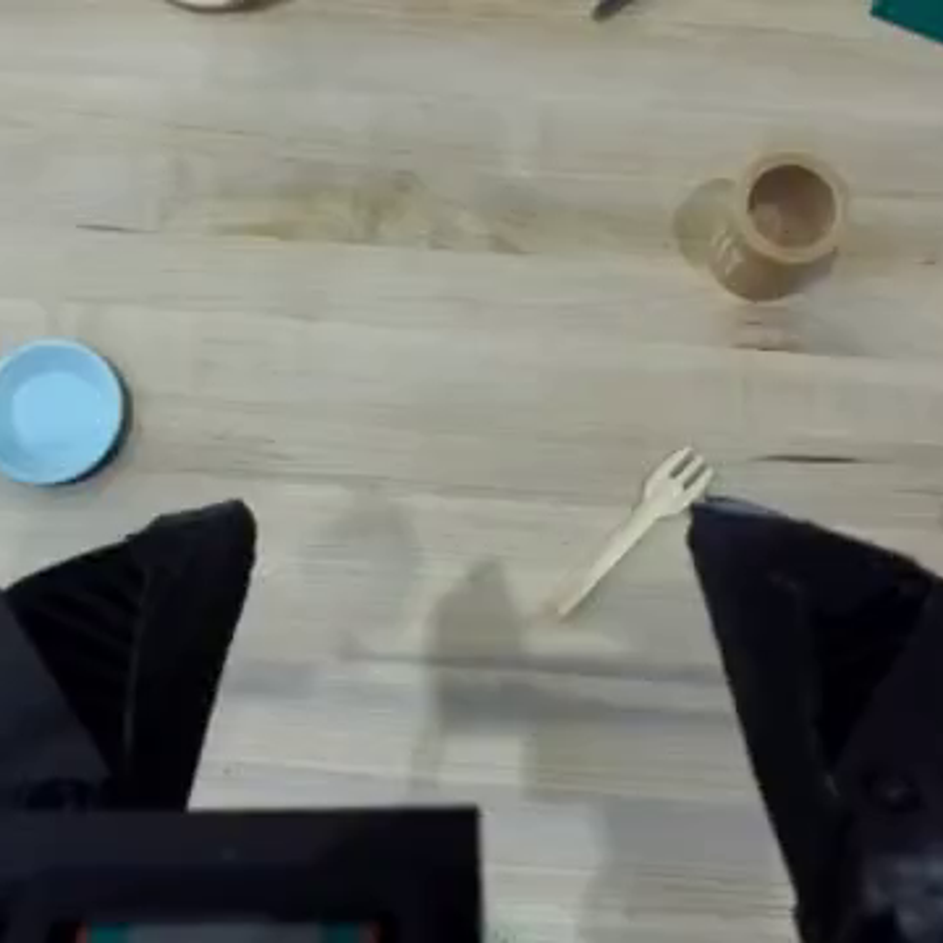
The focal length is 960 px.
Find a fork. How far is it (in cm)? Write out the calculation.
Pixel: (635, 533)
Opposite edges: (554, 607), (704, 457)
Size in pixels = √((704 − 554)² + (607 − 457)²) = 212 px
True size ≈ 11.2 cm
Distance = focal length × true size / size in pixels = 960 × 11.2 / 212 = 50.7 cm
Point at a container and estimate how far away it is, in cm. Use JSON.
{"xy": [766, 223], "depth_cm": 50.5}
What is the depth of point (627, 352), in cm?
52.1
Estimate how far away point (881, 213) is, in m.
0.530
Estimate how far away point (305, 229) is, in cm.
53.7
